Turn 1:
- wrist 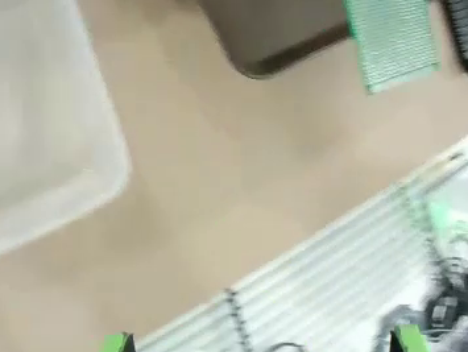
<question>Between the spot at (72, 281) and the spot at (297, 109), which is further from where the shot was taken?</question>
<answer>the spot at (297, 109)</answer>
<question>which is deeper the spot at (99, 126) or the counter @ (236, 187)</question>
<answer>the counter @ (236, 187)</answer>
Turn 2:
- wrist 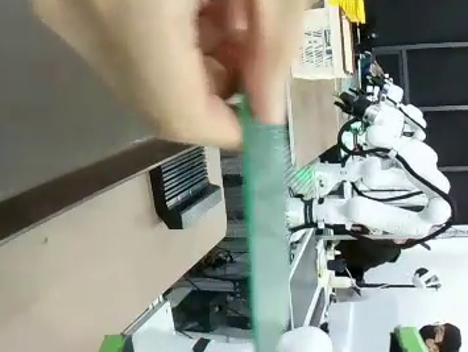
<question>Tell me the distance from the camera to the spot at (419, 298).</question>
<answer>477.3 centimeters</answer>
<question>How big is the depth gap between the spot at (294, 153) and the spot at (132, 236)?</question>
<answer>104.6 centimeters</answer>
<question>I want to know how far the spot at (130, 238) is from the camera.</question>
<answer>72.4 centimeters</answer>
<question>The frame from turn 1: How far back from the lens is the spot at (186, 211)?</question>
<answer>61.4 centimeters</answer>
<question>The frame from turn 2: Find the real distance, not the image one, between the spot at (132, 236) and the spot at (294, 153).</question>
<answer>112.9 centimeters</answer>
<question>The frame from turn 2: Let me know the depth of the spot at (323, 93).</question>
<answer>222.5 centimeters</answer>
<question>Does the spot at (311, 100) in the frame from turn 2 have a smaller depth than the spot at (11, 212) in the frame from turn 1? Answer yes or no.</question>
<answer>no</answer>
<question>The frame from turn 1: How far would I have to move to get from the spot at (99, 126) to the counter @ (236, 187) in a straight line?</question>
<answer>22.7 centimeters</answer>
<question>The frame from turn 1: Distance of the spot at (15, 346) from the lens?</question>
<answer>52.7 centimeters</answer>
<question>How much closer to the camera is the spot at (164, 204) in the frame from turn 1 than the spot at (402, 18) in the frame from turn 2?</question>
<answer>510.9 centimeters</answer>
